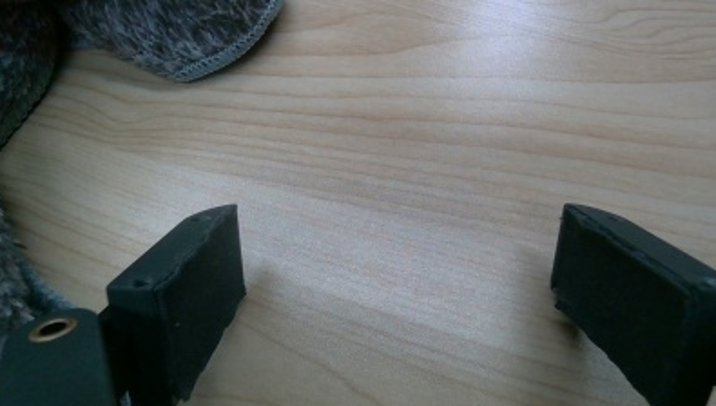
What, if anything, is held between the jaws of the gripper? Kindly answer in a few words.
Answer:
Nothing; the jaws are open.
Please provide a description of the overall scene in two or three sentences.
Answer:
The photo looks down on a pale surface with a wood-grain pattern, with two dark gripper jaws entering from the lower left and lower right. Dark grey, fuzzy fabric with a stitched edge is visible at the upper left, and more fuzzy material appears along the left edge.
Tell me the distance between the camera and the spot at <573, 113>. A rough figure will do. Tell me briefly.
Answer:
Looks like 5 inches.
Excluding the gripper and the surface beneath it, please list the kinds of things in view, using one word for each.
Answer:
Fabric
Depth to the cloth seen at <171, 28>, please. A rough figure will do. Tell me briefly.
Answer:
Somewhere near 5 inches.
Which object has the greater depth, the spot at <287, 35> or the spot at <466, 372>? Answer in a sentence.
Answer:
The spot at <287, 35> is further.
